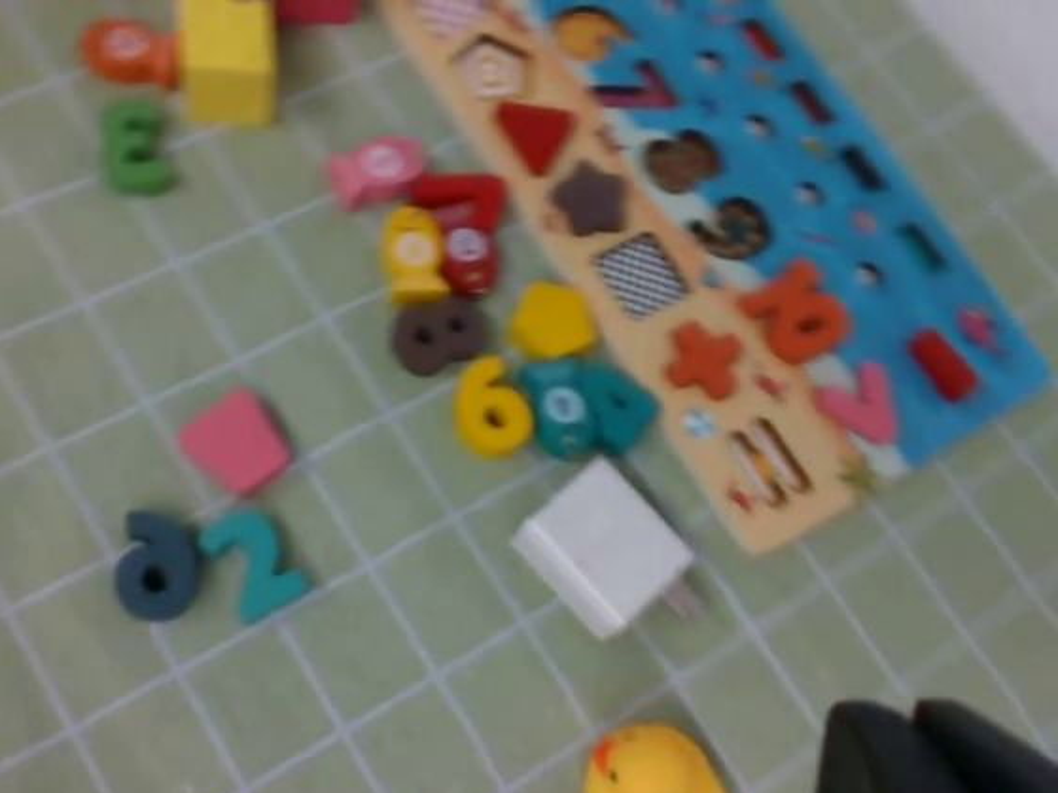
Imagine arms parked at each side of the frame. Which arm, right or left, would need to stretch less to reach the board near (731,216)?

right

Which side, left or right, should the arm veer to avoid clipping the board near (731,216)?

left

